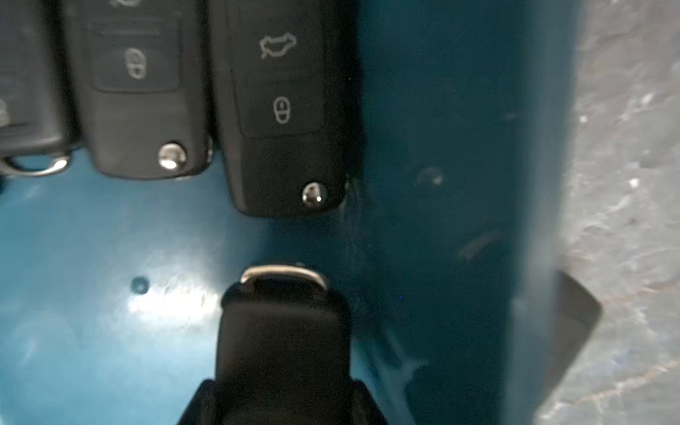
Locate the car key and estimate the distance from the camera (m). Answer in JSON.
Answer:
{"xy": [282, 359], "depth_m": 0.080}

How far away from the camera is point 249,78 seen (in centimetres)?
7.8

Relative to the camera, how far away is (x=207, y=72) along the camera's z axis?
0.078 meters

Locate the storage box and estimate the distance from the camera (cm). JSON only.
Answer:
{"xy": [73, 328], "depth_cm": 10.6}

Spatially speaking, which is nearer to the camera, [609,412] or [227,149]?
[227,149]

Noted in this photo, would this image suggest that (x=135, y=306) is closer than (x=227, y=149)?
No

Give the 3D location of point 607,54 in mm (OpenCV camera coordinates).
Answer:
(77, -44, 113)

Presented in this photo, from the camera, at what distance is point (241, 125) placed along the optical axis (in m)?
0.081

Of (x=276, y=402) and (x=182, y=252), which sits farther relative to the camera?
(x=182, y=252)

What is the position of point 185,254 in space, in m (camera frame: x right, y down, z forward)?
(-0.051, 0.013, 0.105)

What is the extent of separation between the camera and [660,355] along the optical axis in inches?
5.91

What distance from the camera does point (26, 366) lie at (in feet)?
0.350

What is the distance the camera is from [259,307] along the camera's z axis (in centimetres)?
8.1

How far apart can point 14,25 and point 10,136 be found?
0.081 feet

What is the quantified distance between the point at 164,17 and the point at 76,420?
5.44 inches

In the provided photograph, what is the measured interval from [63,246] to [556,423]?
19.6 centimetres

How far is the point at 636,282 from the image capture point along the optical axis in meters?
0.138

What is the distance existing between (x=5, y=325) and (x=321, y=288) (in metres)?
0.112

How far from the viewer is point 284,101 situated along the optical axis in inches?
3.20
